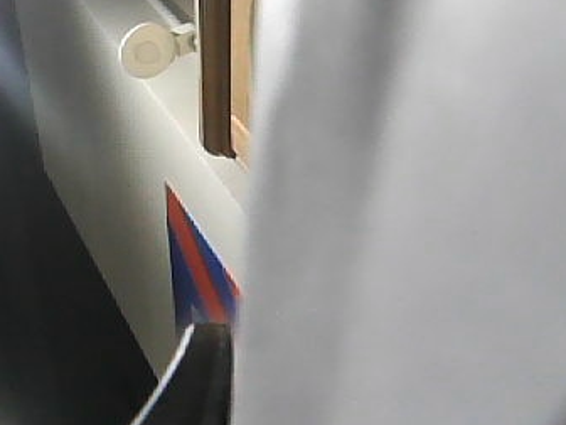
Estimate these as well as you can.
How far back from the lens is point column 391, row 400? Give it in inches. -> The depth is 2.6in.
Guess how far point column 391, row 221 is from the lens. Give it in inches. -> 2.7in from the camera.
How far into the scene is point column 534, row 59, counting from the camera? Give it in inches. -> 2.1in from the camera.
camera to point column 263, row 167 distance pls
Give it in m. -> Approximately 0.081m.
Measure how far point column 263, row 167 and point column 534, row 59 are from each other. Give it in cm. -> I get 3.4cm.
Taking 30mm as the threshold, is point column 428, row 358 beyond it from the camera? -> yep
